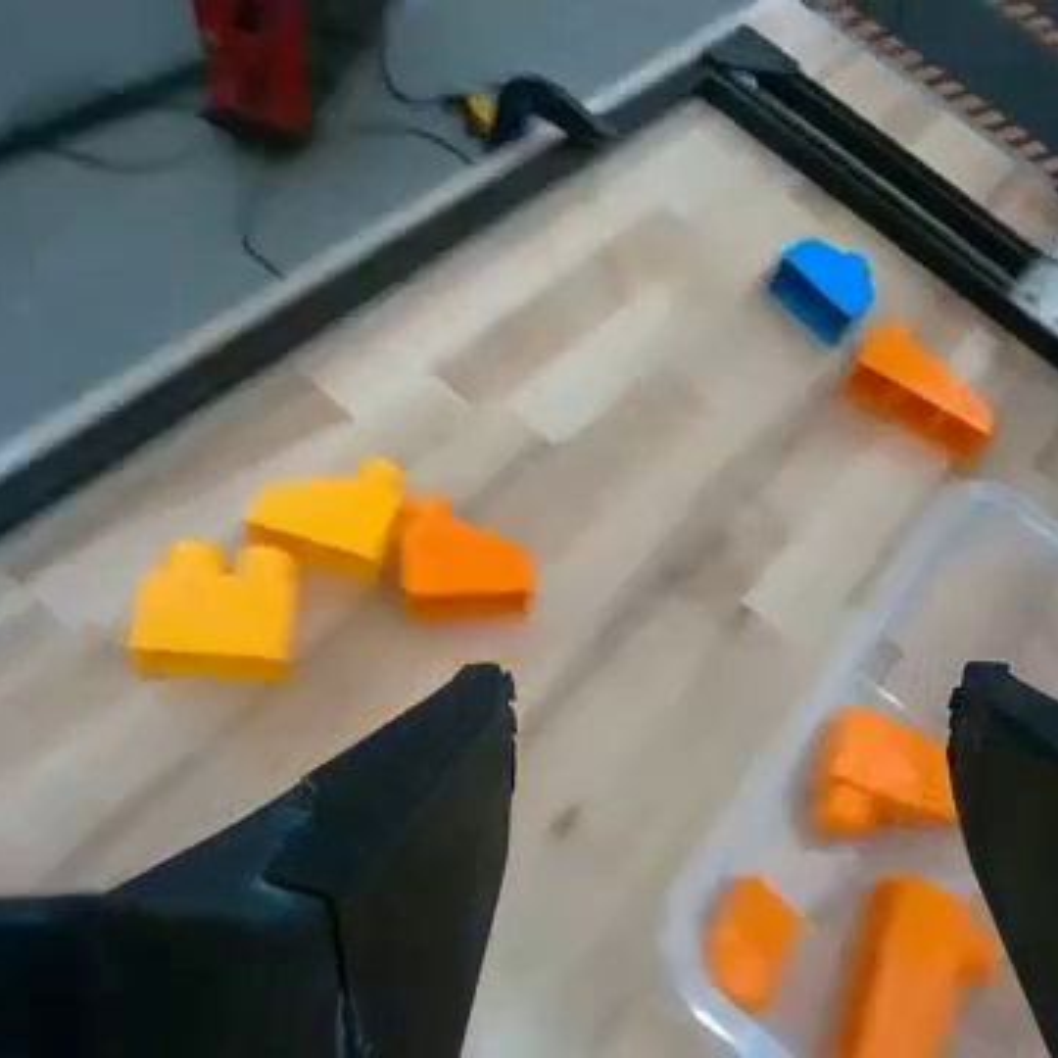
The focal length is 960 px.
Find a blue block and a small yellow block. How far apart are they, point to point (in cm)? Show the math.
Blue block: at (821, 277), depth ≈ 61.7 cm
Small yellow block: at (213, 615), depth ≈ 41.2 cm
Difference in the image plane ≈ 36.3 cm
Depth difference = 61.7 − 41.2 = 20.5 cm
Total distance = √(difference in the image plane² + depth difference²) = √(36.3² + 20.5²) = 41.7 cm
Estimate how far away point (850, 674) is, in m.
0.515
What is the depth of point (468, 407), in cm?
53.5
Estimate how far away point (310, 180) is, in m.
1.681
